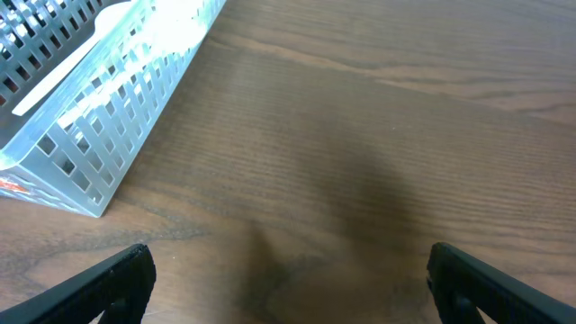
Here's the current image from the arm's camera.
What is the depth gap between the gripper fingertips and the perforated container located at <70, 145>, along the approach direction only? 0.064 meters or so.
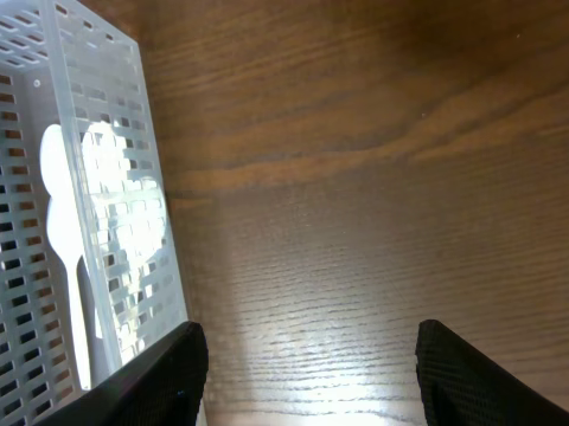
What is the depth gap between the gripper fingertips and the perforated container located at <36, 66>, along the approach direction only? 0.234 meters or so.
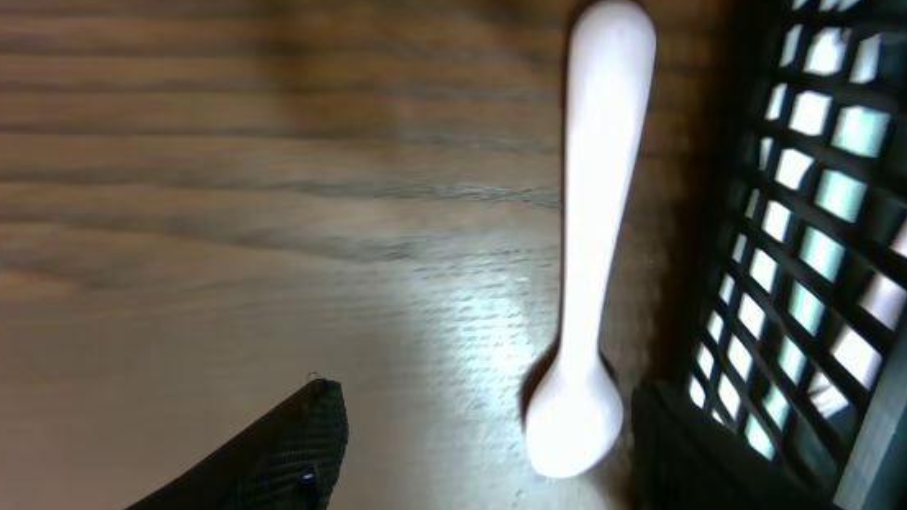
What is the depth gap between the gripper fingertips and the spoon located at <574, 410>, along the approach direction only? 0.059 meters or so.
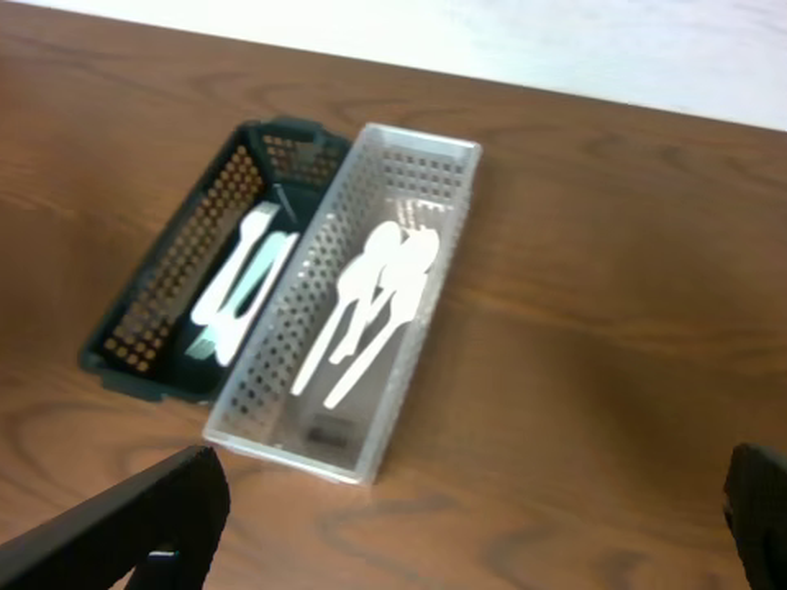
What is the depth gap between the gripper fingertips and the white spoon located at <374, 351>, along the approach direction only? 0.372 meters or so.
